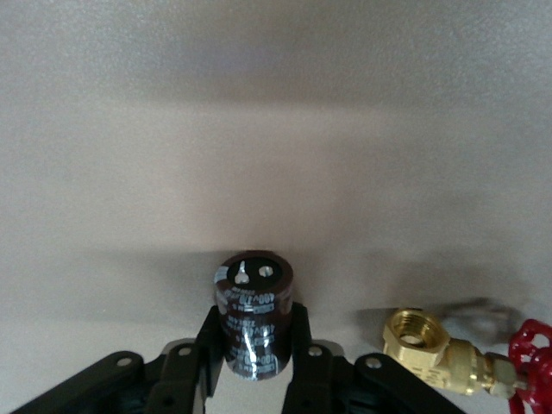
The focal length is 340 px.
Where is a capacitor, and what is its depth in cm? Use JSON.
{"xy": [253, 312], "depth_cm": 12.1}
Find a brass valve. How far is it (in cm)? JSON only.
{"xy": [430, 343], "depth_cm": 14.1}
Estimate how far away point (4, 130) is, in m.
0.120
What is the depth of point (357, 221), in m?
0.135
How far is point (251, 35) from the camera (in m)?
0.105
